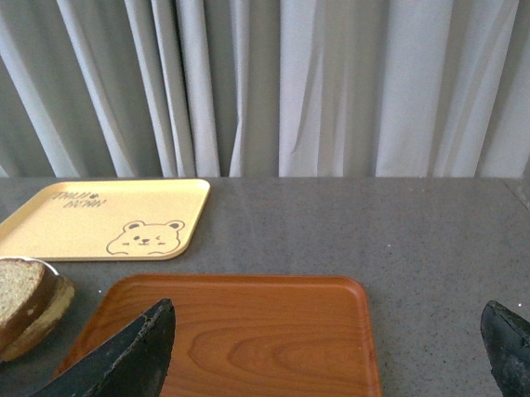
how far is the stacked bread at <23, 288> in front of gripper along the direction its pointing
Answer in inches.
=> roughly 7.8 inches
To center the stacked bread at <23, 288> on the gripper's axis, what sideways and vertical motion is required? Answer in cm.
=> left: 27.1 centimeters and down: 15.7 centimeters
